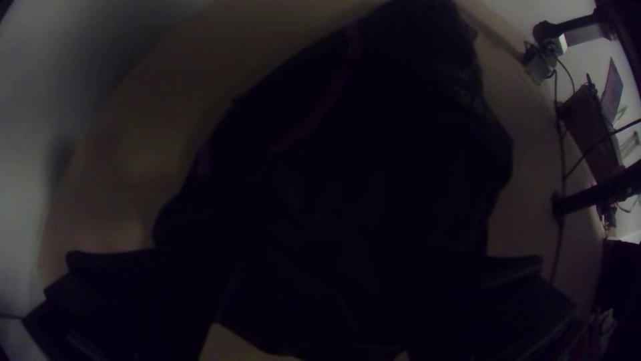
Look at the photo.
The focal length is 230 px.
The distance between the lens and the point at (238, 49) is 27.8 centimeters.
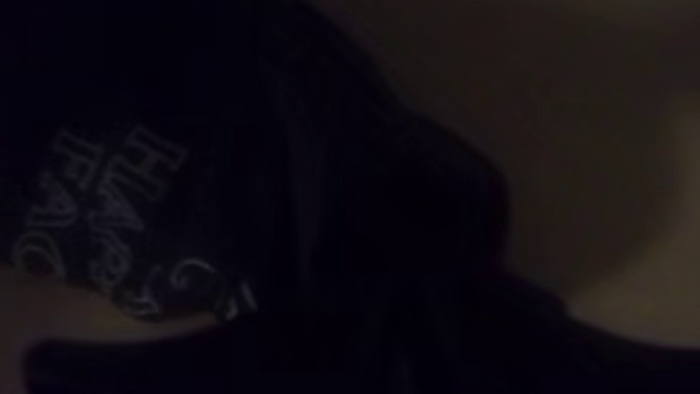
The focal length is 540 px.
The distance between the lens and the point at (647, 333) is 22.5 centimeters.
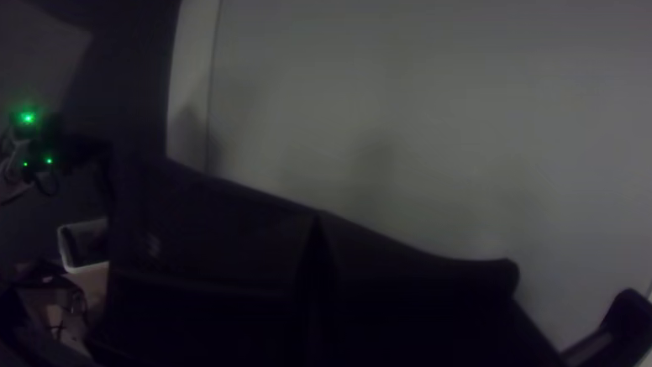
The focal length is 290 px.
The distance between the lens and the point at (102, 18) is 107.9 centimeters.
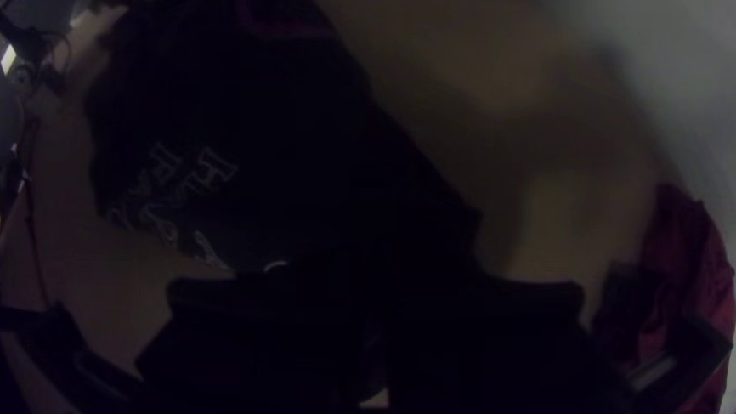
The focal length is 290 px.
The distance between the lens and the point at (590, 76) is 26.3 centimeters.
